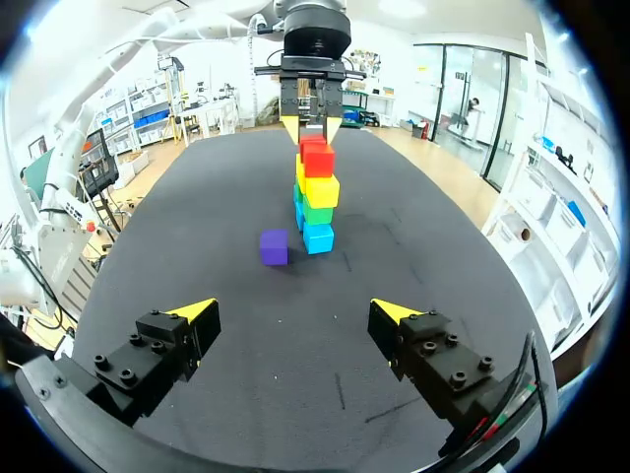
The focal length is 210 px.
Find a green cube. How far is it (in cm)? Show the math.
Pixel: (313, 216)
Endpoints: (304, 210), (333, 210)
Size in the image = 333 - 304 = 29 px
Real size: about 3.3 cm
Depth = focal length * real size / size in the image = 210 * 3.3 / 29 = 23.9 cm
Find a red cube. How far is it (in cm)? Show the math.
Pixel: (318, 153)
Endpoints: (303, 160), (334, 160)
Size in the image = 334 - 303 = 31 px
Real size: about 3.2 cm
Depth = focal length * real size / size in the image = 210 * 3.2 / 31 = 21.7 cm
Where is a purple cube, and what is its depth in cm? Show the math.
Pixel: (274, 240)
Endpoints: (274, 230), (274, 265)
Size in the image = 265 - 230 = 35 px
Real size: about 4.1 cm
Depth = focal length * real size / size in the image = 210 * 4.1 / 35 = 24.6 cm
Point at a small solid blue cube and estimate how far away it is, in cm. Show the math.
Pixel: (318, 236)
Endpoints: (318, 225), (318, 252)
Size in the image = 252 - 225 = 27 px
Real size: about 3.4 cm
Depth = focal length * real size / size in the image = 210 * 3.4 / 27 = 26.4 cm
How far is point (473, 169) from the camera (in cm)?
262.3
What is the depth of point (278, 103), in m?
3.437
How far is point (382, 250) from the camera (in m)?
0.262
